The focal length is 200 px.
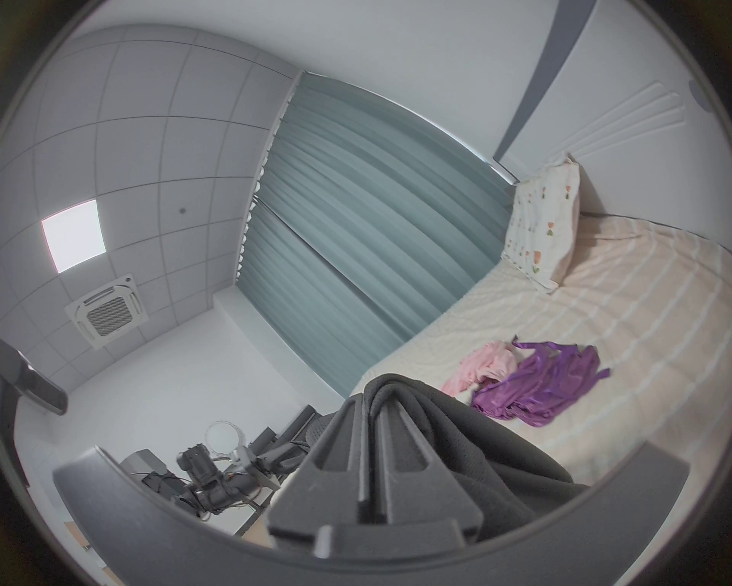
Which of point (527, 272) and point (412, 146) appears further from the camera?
point (412, 146)

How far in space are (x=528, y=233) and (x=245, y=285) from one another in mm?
3609

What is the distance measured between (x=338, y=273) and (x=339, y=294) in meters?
0.240

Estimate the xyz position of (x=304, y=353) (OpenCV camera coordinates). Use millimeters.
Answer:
(-941, 935, 2932)

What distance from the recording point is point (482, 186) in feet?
4.011

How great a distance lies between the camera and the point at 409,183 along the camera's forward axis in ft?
4.706

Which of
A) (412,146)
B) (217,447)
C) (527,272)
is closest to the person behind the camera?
(527,272)

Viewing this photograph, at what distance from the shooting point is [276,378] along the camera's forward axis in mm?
2780

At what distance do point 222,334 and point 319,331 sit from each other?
1866 mm

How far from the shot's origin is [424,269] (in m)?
1.649

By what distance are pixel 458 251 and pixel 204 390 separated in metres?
3.654

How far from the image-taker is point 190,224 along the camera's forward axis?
5.655ft

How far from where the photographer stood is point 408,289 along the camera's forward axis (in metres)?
1.786

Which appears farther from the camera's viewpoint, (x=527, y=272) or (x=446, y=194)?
(x=446, y=194)

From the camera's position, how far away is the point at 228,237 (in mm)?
2408

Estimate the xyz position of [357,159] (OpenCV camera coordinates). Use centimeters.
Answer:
(-6.6, -116.2, 152.4)

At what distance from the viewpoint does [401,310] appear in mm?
1905

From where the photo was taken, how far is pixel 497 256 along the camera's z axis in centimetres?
135.0

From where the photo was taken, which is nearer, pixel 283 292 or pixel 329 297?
pixel 329 297

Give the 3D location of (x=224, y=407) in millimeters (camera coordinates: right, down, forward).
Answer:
(-2040, 1650, 2246)

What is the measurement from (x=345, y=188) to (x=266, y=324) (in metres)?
2.534

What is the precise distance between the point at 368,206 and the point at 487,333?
4.628 feet

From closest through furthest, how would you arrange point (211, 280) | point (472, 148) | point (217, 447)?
point (472, 148) < point (217, 447) < point (211, 280)
